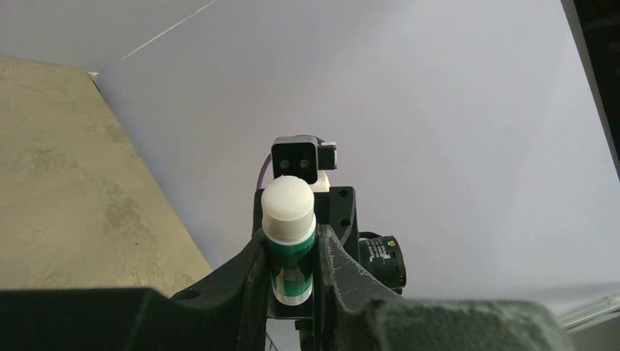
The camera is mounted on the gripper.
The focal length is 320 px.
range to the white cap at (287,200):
105 mm.
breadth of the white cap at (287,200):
17 mm.
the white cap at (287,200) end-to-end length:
24 mm.
